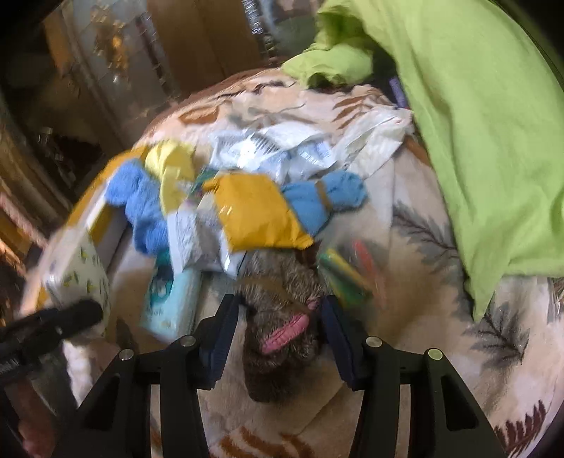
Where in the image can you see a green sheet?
(475, 123)

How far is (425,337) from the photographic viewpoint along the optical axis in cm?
11.2

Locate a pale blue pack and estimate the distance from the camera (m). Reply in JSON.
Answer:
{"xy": [173, 299], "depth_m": 0.152}

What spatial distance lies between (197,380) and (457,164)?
0.260 metres

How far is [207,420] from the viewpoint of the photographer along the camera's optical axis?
0.355ft

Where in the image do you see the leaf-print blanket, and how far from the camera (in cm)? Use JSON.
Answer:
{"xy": [440, 317], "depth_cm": 11.5}

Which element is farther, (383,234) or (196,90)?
(196,90)

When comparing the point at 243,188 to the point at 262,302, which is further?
the point at 243,188

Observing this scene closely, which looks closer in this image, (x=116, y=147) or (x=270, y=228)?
(x=270, y=228)

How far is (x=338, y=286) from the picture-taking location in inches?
5.47

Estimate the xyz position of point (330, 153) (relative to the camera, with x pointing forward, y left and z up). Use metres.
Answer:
(0.207, -0.054, 0.093)

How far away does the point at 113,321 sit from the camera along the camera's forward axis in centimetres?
17.0

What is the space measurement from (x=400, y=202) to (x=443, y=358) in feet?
0.535

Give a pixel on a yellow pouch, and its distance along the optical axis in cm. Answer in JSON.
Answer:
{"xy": [257, 215], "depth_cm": 15.7}

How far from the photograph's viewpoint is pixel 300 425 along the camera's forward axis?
0.100 meters

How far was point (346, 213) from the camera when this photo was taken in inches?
7.11

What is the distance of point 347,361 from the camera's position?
70 mm

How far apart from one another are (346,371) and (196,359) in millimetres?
57

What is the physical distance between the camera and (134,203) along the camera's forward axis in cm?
18.8

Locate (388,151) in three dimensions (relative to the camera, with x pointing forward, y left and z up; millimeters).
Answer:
(203, -122, 102)

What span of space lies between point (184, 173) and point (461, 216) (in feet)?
0.915
